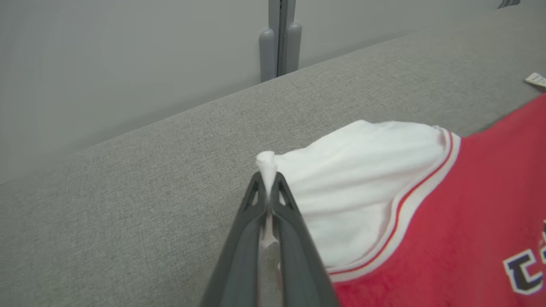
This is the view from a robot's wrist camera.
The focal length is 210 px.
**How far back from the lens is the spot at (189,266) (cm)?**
13.7 cm.

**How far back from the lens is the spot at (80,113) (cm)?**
40.2 cm.

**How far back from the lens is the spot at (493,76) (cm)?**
24.1 cm.

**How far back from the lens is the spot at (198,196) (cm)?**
16.2 cm.

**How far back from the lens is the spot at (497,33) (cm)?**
29.1 cm.

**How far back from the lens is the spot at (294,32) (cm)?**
49.2 cm.

